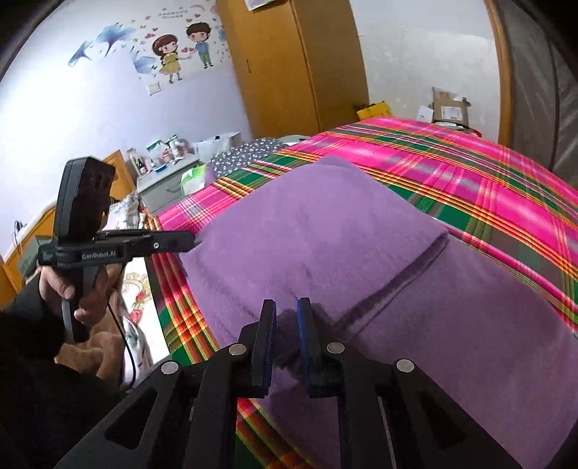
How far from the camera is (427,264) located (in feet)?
0.442

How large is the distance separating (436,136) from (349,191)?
1.331 feet

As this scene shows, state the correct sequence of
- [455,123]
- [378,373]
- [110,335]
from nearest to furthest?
[378,373] → [110,335] → [455,123]

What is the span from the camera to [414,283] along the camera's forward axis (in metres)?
0.131

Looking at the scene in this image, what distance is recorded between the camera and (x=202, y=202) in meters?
0.331

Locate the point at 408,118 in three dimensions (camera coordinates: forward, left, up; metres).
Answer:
(1.139, -0.793, 0.864)

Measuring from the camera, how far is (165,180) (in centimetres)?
107.3

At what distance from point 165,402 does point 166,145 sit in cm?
161.8

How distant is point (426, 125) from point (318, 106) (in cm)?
79.4

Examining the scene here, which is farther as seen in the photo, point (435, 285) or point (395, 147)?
point (395, 147)

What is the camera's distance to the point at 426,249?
0.131m

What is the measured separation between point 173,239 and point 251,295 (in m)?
0.107

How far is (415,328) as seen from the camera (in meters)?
0.105

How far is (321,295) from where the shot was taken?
0.437 feet

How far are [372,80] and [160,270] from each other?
5.533ft

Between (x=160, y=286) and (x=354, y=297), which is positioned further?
(x=160, y=286)

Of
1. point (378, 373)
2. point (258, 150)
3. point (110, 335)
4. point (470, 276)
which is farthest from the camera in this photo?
point (258, 150)

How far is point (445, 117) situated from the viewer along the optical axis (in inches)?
32.99

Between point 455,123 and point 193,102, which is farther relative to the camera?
point 193,102

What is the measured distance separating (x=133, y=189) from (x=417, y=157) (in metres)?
1.551

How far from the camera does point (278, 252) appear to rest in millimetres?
171

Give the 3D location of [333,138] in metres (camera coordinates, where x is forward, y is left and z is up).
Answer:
(0.439, -0.098, 0.240)

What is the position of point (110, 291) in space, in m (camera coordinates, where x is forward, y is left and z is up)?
(0.644, 0.687, -0.166)
